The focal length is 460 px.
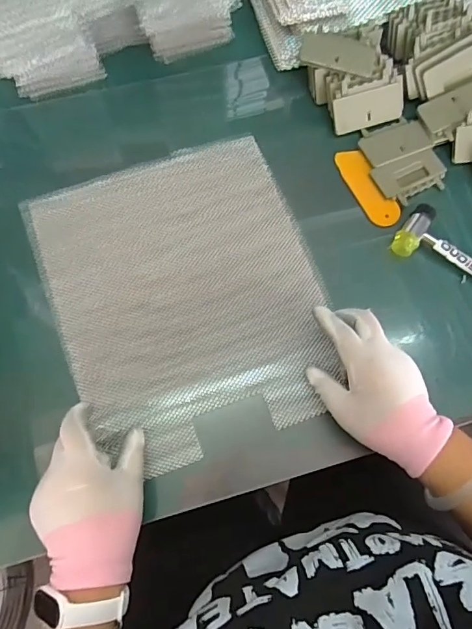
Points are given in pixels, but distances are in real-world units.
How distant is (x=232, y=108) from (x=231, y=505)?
39.53 inches

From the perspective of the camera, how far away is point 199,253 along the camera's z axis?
1.670 ft

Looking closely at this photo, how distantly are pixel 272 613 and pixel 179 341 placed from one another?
0.877ft

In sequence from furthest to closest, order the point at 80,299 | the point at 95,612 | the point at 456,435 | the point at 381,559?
the point at 80,299 → the point at 456,435 → the point at 95,612 → the point at 381,559

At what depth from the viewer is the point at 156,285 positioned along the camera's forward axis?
49.1 centimetres

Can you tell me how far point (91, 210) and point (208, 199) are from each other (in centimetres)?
12.9

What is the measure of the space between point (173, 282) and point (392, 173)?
286 millimetres

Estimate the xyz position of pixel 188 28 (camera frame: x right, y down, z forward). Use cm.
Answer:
(-6.0, -35.6, 57.2)

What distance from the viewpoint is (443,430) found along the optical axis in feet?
1.32

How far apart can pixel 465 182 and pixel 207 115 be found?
0.37 m

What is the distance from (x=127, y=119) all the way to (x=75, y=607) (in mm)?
566

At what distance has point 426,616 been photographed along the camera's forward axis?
0.25 meters

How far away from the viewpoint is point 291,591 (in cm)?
28.6

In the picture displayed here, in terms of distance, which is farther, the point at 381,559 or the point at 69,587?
the point at 69,587

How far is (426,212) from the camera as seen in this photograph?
0.50 m

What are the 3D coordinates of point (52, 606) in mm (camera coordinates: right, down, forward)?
(-139, 222, 348)

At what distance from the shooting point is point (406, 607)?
10.17 inches

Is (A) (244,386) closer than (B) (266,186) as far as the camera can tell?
Yes

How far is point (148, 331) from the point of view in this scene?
47.6 cm

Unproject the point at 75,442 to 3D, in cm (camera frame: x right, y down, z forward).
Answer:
(-13.5, 10.7, 38.6)

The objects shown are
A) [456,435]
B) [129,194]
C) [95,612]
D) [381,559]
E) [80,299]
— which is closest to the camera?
[381,559]

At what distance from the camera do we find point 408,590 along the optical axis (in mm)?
267

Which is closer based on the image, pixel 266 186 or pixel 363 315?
pixel 363 315
